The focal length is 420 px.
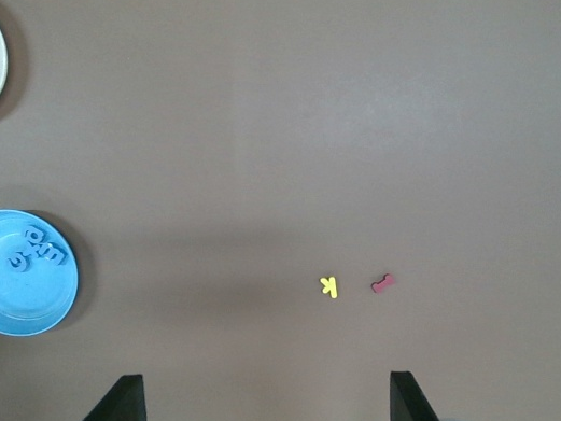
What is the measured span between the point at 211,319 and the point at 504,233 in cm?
46.7

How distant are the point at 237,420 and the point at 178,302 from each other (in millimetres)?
222

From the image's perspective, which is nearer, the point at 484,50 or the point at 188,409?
the point at 484,50

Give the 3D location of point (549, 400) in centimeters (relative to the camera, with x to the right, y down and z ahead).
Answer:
(43.1, 30.3, 63.3)

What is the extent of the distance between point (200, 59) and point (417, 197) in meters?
0.37

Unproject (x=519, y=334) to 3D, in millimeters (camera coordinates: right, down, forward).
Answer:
(372, 193, 624)

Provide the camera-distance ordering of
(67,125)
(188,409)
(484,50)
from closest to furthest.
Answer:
(484,50) → (67,125) → (188,409)

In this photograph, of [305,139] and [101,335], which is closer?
[305,139]

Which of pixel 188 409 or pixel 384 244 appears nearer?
pixel 384 244

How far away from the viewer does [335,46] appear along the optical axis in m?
0.59

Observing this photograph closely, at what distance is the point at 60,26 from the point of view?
0.62 meters

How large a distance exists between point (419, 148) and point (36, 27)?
582 mm

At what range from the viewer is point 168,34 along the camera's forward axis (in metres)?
0.61

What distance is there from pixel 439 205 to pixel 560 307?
25.0 centimetres

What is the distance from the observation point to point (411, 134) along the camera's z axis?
0.60 meters

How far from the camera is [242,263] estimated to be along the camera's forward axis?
2.103ft

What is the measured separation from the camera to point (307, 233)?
0.63 m

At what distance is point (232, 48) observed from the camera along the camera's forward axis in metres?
0.60

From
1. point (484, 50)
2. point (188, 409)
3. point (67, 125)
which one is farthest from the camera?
point (188, 409)

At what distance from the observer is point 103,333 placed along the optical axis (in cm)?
67.0

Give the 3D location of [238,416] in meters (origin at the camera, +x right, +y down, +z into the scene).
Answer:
(-0.069, 0.339, 0.672)

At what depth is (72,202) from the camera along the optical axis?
64.9cm

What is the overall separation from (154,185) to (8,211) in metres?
0.22
